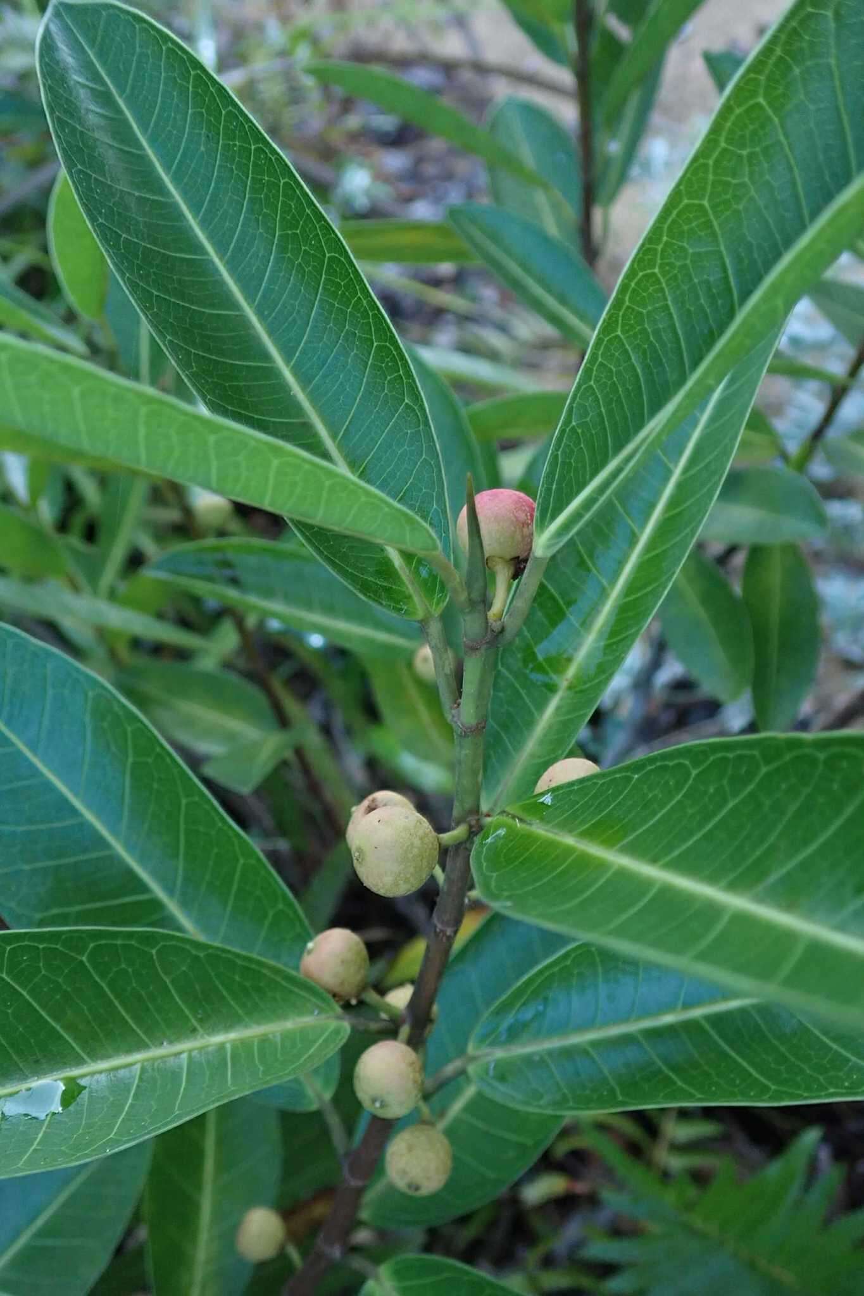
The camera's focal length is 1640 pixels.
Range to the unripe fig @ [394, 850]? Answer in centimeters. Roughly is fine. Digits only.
25

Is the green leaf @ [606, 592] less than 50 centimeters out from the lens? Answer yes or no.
Yes

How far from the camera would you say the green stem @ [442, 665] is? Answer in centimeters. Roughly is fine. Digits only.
25

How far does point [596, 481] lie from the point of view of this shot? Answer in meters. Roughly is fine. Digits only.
0.24

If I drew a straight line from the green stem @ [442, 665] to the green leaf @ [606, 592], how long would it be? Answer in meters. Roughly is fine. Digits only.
0.04

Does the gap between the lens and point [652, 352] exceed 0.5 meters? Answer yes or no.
No

